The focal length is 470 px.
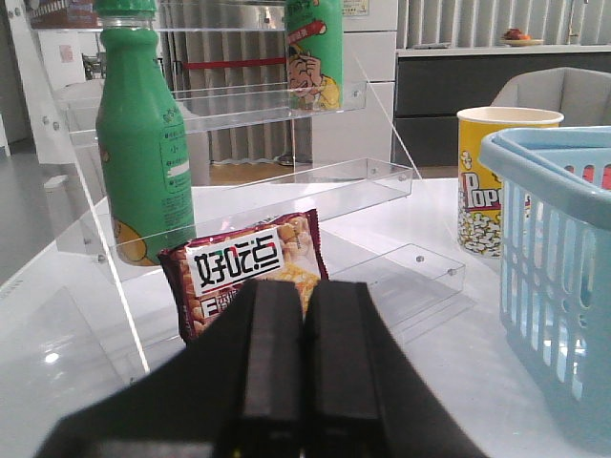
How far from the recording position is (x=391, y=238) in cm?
67.3

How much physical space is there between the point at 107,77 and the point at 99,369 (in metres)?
0.25

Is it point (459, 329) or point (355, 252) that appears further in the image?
point (355, 252)

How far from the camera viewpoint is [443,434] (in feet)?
0.21

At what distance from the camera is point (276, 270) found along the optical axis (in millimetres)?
385

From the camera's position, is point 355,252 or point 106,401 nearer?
point 106,401

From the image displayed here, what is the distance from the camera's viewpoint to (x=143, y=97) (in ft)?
1.12

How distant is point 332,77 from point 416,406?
0.49 meters

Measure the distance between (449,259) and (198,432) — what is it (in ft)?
1.85

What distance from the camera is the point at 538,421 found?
1.131 ft

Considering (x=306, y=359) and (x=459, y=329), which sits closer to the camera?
(x=306, y=359)

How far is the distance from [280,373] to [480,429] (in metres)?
0.32

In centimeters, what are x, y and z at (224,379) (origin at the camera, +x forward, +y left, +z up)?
(7.3, 1.3, -2.7)

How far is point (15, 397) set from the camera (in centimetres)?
38.3

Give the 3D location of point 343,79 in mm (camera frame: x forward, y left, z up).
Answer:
(541, -43, 148)

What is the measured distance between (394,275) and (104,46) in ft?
1.28

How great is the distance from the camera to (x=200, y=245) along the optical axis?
0.35 metres

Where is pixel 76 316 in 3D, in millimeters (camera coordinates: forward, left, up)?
(498, 242, -115)

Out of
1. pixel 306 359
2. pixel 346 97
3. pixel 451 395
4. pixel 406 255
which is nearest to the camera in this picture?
pixel 306 359

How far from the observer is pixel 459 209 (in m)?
0.62

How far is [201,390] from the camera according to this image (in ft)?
0.23

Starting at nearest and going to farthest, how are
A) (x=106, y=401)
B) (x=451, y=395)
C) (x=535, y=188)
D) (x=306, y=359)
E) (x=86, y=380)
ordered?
1. (x=106, y=401)
2. (x=306, y=359)
3. (x=535, y=188)
4. (x=451, y=395)
5. (x=86, y=380)

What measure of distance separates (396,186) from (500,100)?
1247 millimetres
